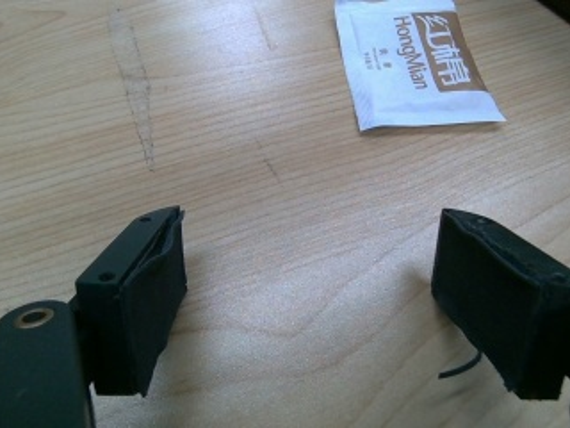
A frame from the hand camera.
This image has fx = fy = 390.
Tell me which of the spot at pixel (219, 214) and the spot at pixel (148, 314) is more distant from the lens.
spot at pixel (219, 214)
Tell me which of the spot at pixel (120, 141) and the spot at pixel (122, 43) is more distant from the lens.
spot at pixel (122, 43)
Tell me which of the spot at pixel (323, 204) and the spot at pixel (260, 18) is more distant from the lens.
spot at pixel (260, 18)
